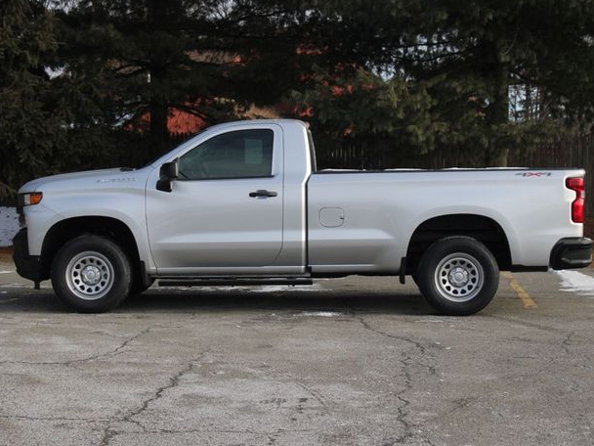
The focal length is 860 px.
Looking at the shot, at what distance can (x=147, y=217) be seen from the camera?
29.7 feet

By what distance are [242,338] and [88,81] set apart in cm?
1030

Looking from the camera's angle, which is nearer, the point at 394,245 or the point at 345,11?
the point at 394,245

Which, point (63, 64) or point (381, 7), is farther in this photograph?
point (63, 64)

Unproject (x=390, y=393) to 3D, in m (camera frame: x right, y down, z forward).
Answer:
(0.64, 1.17, 5.87)

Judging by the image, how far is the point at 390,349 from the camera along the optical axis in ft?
24.0

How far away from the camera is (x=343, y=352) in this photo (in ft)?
23.6

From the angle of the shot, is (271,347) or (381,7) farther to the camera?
(381,7)

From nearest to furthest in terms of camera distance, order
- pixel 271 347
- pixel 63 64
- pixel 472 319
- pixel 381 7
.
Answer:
1. pixel 271 347
2. pixel 472 319
3. pixel 381 7
4. pixel 63 64

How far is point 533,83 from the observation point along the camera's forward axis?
18.0 metres

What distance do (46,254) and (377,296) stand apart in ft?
13.4

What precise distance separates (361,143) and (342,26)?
250 cm

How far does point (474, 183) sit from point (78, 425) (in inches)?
202

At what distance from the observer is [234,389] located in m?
5.99

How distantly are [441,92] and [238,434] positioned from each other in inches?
478

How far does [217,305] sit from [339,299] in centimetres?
153

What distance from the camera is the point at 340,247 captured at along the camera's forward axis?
8965mm

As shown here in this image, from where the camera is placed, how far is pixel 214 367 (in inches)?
262

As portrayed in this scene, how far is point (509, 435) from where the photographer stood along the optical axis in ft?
16.2

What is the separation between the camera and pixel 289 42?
1894 cm

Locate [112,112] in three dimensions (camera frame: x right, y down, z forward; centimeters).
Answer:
(-414, -247, 1934)

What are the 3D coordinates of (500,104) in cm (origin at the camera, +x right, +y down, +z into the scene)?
(402, -234, 1691)

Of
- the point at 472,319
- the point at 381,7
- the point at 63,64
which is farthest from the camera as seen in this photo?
the point at 63,64
